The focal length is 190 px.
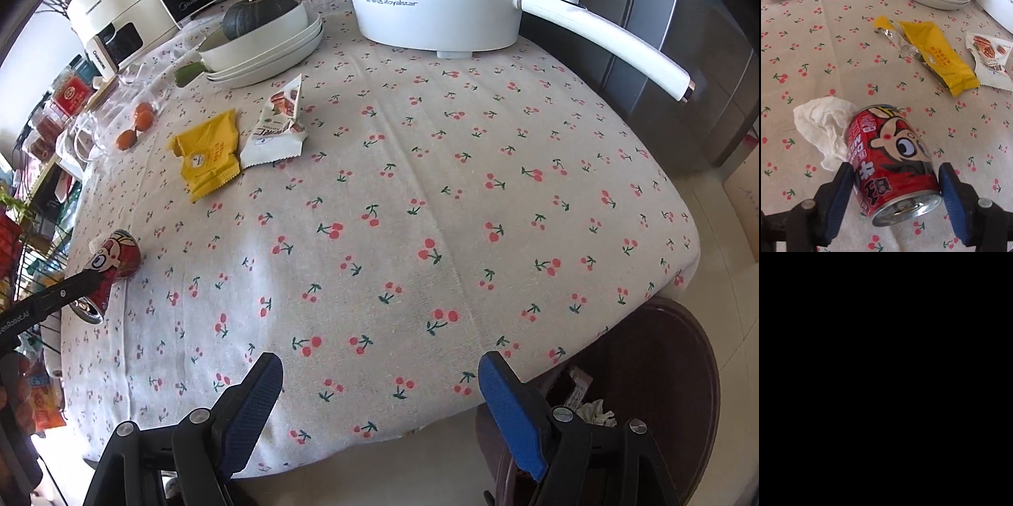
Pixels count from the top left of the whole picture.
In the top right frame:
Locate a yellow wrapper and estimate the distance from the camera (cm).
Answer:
[934,54], 24.2 cm

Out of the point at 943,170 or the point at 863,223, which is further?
the point at 863,223

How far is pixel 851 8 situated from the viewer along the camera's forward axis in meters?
0.245

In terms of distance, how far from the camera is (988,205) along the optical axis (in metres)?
0.074

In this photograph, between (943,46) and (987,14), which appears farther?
(987,14)

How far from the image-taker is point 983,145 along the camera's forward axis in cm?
21.1

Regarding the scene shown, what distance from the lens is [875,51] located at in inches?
8.82

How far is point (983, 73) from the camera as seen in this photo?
231mm

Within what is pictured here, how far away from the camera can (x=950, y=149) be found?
0.656 ft

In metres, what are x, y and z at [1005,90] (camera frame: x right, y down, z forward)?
(0.183, -0.054, 0.251)

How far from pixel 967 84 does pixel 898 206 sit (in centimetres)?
18.4

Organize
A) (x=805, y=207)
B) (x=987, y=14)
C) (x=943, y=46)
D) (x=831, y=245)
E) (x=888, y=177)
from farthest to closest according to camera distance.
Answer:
(x=987, y=14)
(x=943, y=46)
(x=831, y=245)
(x=888, y=177)
(x=805, y=207)

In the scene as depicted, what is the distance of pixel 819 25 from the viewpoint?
222mm

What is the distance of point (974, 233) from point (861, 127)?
9.8cm

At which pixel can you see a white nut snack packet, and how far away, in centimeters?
(992, 57), 25.5 centimeters

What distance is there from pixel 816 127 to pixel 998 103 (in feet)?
0.761

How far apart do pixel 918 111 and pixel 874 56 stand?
0.086 m

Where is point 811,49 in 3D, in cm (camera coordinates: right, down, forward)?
(-9.2, -9.1, 20.6)

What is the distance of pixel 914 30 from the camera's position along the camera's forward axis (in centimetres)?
23.0

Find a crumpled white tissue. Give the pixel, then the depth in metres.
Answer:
[822,126], 0.147 metres

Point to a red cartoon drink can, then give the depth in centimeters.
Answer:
(894, 160), 11.2 centimeters
